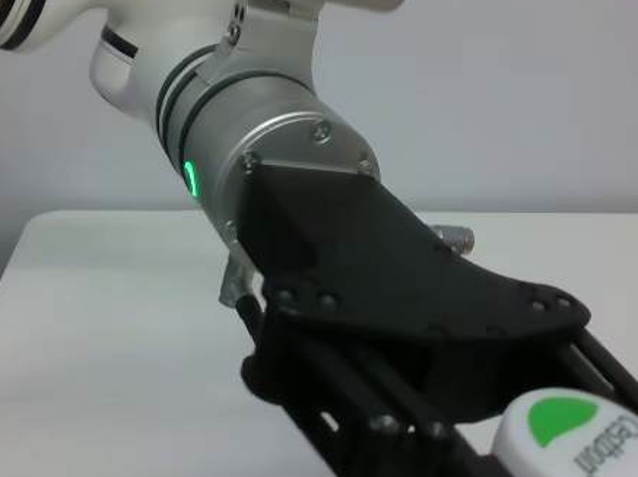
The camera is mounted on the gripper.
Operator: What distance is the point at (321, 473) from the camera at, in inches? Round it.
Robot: It's roughly 19 in from the lens.
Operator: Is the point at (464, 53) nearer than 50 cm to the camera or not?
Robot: No.
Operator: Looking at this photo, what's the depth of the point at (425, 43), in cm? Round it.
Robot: Around 71 cm.
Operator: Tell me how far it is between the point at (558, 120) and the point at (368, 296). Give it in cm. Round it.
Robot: I'd say 58 cm.
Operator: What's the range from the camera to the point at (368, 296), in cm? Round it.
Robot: Roughly 22 cm.
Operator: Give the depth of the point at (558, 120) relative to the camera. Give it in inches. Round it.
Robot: The depth is 30 in.
